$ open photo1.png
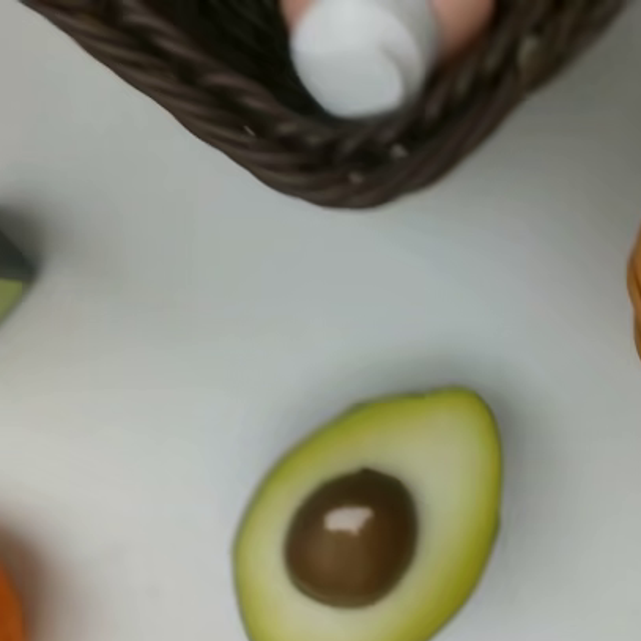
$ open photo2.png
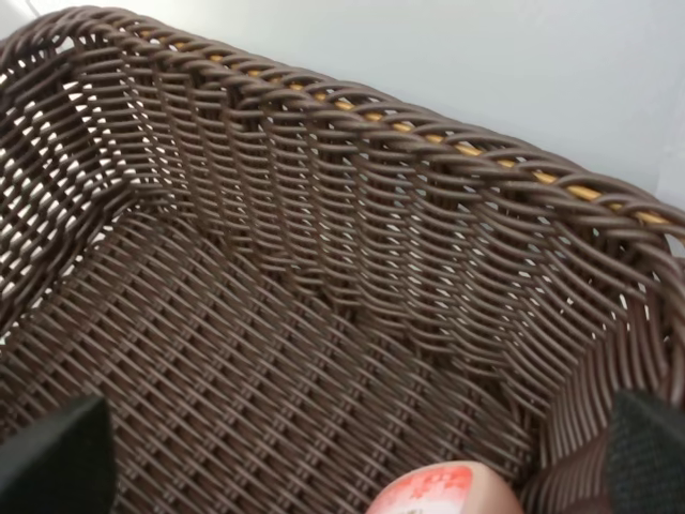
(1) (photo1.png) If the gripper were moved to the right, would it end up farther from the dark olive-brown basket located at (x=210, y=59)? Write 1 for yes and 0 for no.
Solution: 1
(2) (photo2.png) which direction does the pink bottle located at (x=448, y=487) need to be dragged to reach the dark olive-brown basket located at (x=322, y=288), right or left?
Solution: left
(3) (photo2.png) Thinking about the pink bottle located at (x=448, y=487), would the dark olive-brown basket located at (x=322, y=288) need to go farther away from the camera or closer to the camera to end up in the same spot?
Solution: closer
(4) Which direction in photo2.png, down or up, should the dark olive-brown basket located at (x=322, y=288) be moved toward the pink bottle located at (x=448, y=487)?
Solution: down
